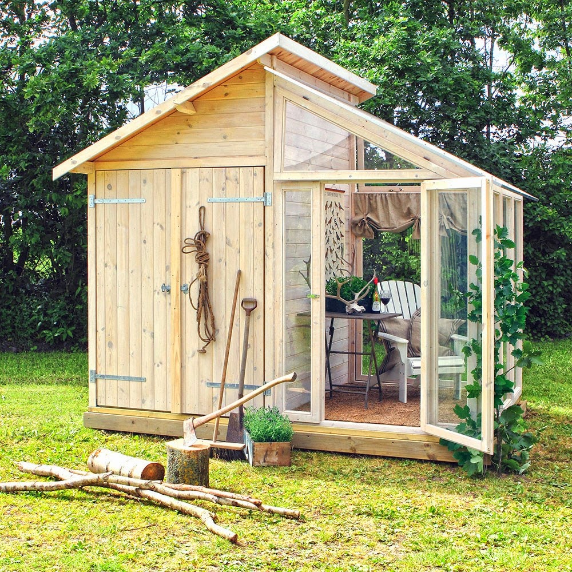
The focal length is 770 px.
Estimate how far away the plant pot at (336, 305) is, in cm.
720.3
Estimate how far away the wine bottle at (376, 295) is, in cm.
726.2
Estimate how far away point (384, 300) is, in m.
7.648
